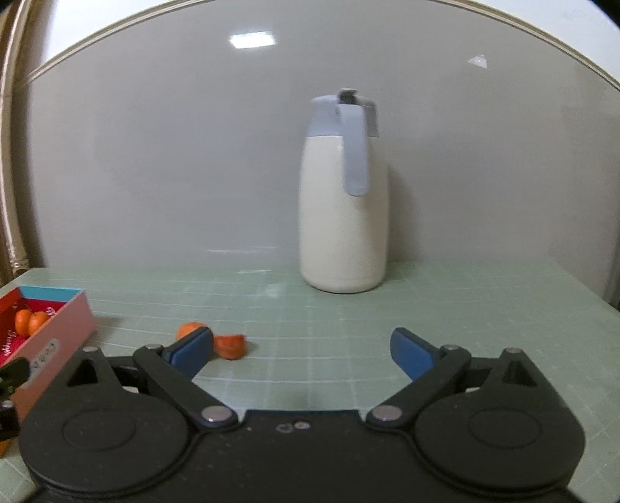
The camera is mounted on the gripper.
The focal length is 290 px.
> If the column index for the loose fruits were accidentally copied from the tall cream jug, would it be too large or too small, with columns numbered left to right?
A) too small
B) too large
B)
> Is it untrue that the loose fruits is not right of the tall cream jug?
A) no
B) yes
A)
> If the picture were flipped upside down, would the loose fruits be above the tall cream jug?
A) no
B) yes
B)
